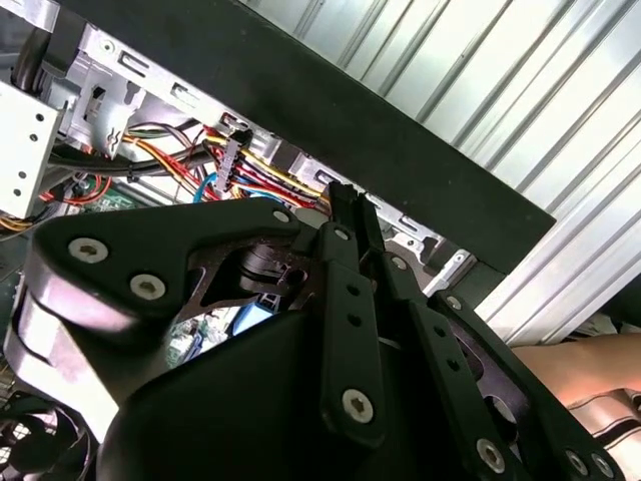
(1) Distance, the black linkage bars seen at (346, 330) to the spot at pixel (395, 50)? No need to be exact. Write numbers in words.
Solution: Two hundred eighty-eight millimetres.
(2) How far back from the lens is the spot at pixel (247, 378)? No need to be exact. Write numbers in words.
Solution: Sixty-nine millimetres.
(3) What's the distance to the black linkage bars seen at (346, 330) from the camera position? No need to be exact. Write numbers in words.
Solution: Seventy-nine millimetres.
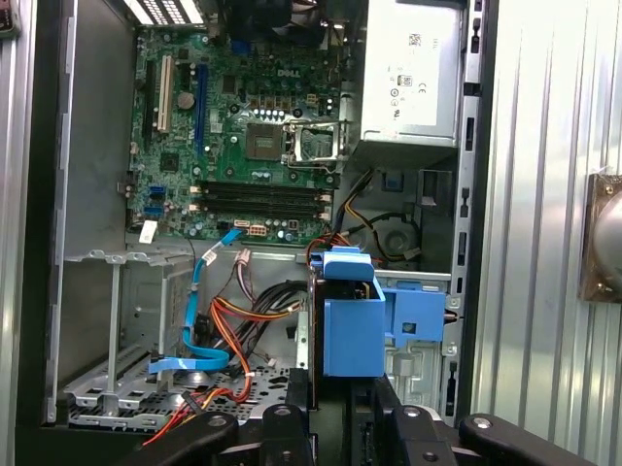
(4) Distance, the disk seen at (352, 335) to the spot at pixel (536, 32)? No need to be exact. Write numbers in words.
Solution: Five hundred twenty-four millimetres.
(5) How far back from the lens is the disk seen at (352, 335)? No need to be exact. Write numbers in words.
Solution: One hundred twenty-nine millimetres.
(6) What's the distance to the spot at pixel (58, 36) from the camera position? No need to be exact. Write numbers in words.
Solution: Two hundred ninety-three millimetres.
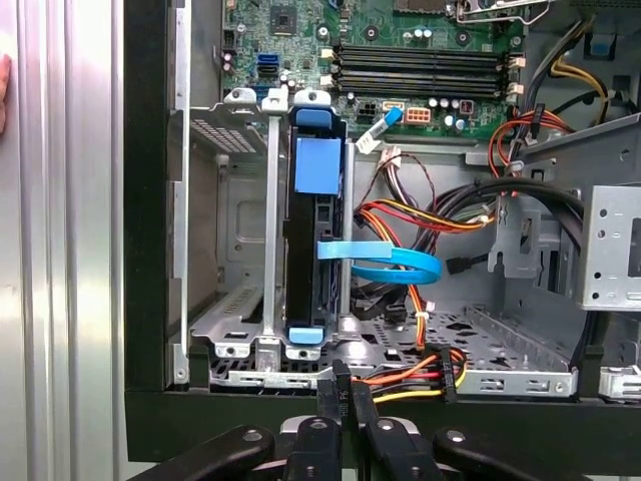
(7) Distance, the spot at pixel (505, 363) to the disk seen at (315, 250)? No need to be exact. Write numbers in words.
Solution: One hundred thirty-four millimetres.
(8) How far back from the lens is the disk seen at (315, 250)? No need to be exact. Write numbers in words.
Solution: One hundred ninety-six millimetres.
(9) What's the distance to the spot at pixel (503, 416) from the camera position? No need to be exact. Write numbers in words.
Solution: One hundred eighty-four millimetres.
